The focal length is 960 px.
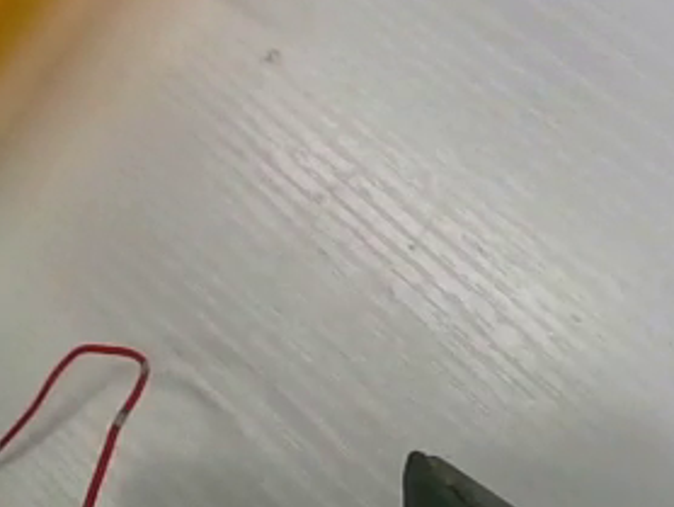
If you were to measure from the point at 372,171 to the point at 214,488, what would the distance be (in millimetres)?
62

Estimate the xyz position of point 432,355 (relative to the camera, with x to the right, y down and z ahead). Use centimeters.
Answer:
(1.5, 1.7, 16.0)

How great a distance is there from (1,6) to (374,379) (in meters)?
0.109

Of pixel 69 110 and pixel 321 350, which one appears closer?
pixel 321 350

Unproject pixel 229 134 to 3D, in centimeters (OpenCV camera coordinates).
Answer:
(-2.0, -2.1, 17.7)

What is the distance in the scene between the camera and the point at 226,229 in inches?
6.83

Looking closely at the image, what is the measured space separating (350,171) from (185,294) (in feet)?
0.120

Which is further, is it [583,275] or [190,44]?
[190,44]

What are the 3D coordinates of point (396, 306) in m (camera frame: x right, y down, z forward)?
(0.010, 0.009, 0.163)

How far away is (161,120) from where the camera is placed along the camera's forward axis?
0.594 feet

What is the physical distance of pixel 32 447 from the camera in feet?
0.574

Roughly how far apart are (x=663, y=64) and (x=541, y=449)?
63 mm

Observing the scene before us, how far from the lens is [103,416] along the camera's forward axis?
17.3cm

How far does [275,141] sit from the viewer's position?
0.175 meters

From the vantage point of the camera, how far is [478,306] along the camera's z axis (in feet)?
0.525

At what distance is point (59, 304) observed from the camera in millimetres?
179

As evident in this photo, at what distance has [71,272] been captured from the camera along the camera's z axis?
7.08 inches

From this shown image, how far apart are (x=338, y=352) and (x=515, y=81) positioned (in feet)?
0.175

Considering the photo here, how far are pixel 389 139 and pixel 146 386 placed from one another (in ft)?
0.201

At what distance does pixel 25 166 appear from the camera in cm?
18.7

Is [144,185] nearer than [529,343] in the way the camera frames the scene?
No
